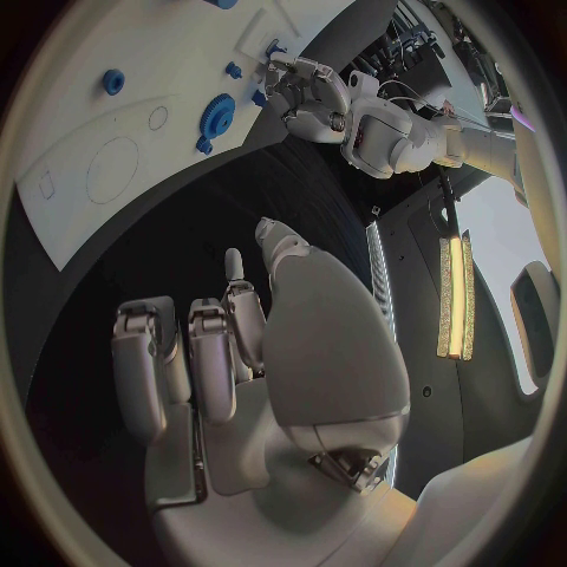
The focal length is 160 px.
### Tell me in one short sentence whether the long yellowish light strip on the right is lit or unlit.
The light strip is lit.

### What depth does the camera see the surface at (414, 200) at? Round it. Reply in plain English.
The estimated depth of the surface at (414, 200) from the camera is 1.7 m.

### What's the distance to the surface at (415, 234) from the camera position? Round it. Reply in plain English.
The surface at (415, 234) is at a depth of 1.5 m.

### Which is closer to where the photo was taken from, the surface at (408, 350) or the surface at (406, 221)? Reply in plain English.
In this photo, of the surface at (408, 350) and the surface at (406, 221), the one closer to the camera is the surface at (408, 350).

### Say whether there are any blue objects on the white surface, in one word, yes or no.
Yes

### Pick the farther one: the disc at (216, 116) or the surface at (406, 305). Reply in plain English.
Of the disc at (216, 116) and the surface at (406, 305), the one farther from the camera is the surface at (406, 305).

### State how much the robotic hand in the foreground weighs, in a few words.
Can't tell from the photo.

